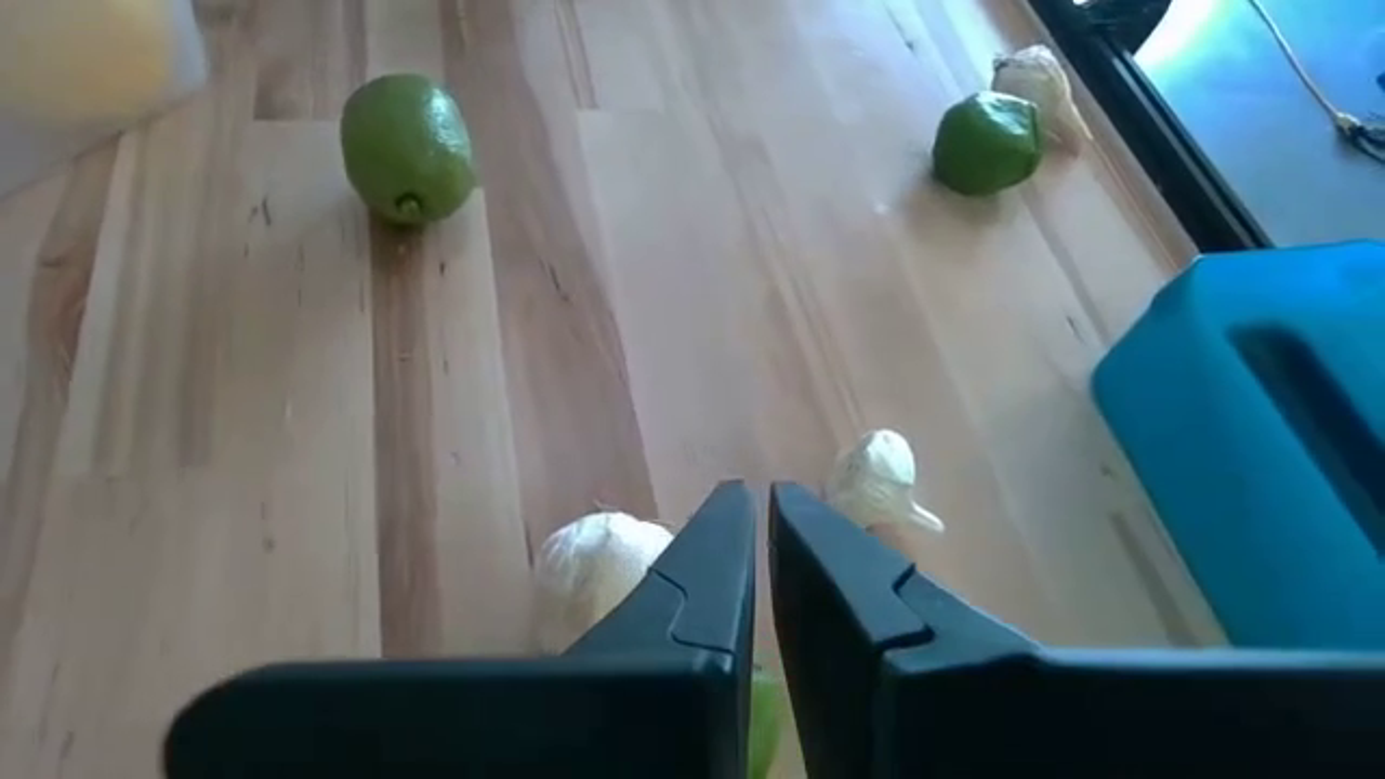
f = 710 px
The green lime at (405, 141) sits 24 cm from the camera.
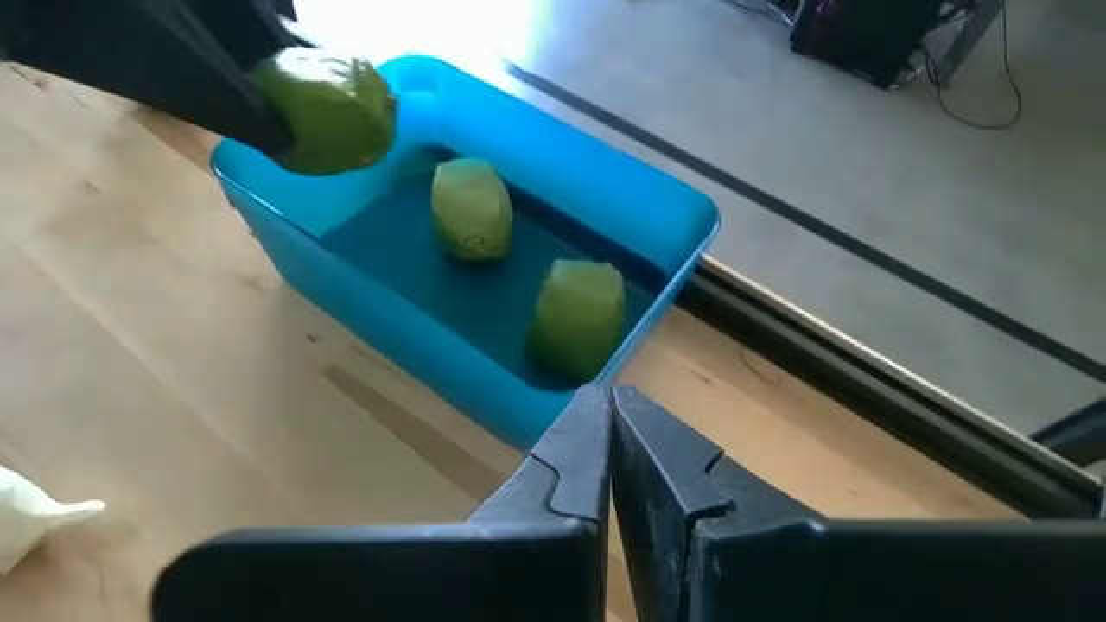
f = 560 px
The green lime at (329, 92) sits 19 cm from the camera.
